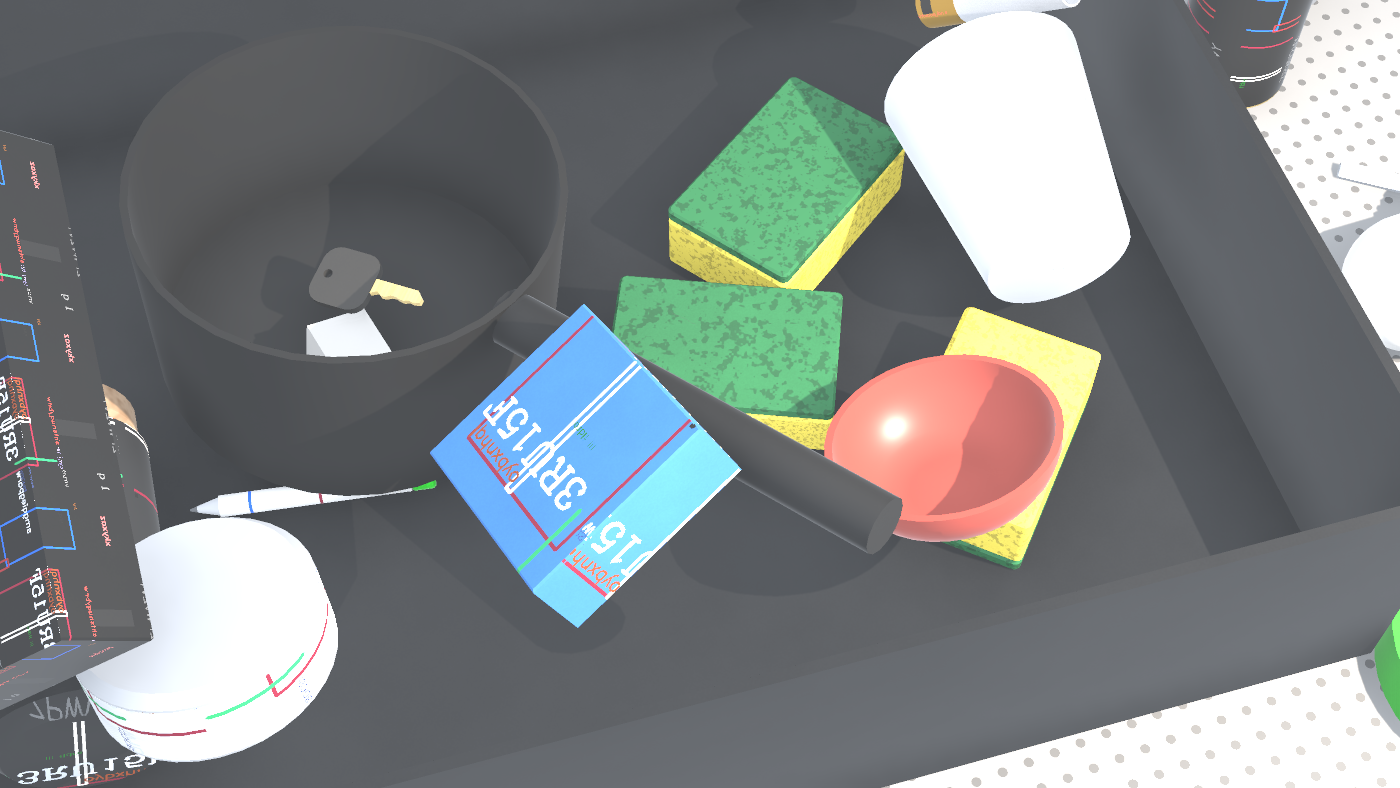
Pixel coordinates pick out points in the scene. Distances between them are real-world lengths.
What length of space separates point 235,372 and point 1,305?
0.364 ft

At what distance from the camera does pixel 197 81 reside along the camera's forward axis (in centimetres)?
77.0

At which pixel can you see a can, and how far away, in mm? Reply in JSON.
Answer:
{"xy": [218, 642], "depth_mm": 630}

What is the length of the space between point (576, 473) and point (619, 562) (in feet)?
0.109

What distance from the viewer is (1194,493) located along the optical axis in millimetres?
788

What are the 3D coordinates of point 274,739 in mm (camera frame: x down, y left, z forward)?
(131, 161, 731)

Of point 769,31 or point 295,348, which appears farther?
point 769,31

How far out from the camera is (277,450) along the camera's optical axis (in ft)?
2.466

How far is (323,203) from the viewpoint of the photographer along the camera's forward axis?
0.853 meters

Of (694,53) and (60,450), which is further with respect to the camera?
(694,53)

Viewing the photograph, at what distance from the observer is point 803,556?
77.3 centimetres

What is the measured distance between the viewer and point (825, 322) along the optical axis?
79.9cm

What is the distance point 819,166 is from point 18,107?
357 millimetres

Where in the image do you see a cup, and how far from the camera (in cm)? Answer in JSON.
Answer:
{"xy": [1013, 153], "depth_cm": 76.4}

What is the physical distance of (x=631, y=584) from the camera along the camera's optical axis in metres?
0.766

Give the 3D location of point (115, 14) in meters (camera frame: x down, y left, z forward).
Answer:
(-0.164, 0.252, 0.833)

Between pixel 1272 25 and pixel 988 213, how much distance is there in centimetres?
18.7

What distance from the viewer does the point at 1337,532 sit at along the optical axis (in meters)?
0.645

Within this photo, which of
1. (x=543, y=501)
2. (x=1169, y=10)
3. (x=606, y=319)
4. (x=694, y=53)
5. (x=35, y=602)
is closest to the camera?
(x=35, y=602)
